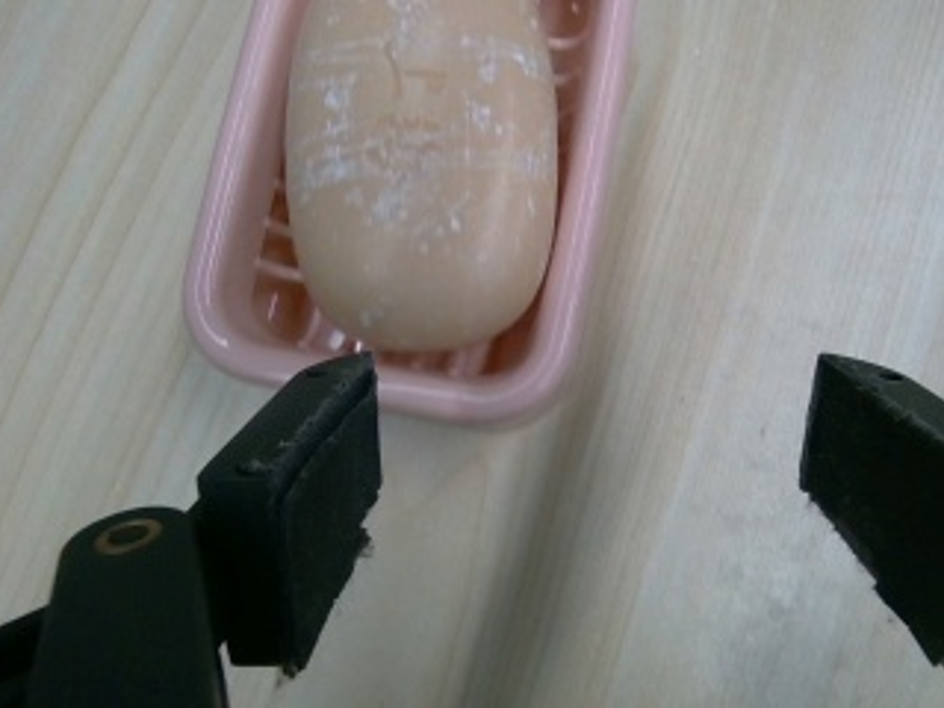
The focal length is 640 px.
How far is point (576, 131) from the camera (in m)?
0.14
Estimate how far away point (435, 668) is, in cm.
15.6
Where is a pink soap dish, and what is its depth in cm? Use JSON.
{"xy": [264, 334], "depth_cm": 14.5}
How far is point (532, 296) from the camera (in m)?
0.13
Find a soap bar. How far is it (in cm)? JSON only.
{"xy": [420, 116], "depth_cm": 12.3}
